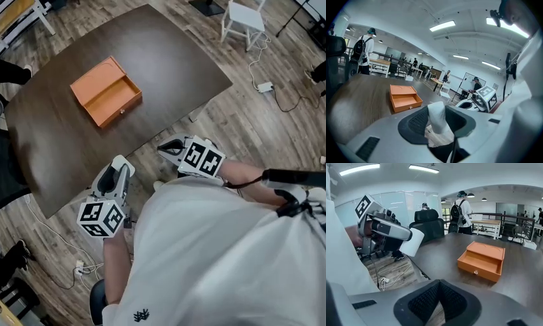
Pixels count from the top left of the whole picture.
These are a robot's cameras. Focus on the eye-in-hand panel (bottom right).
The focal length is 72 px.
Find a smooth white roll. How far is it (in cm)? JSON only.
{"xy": [412, 242], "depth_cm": 15.7}
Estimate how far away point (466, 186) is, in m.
2.839
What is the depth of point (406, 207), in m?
3.152
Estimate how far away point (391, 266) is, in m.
1.816
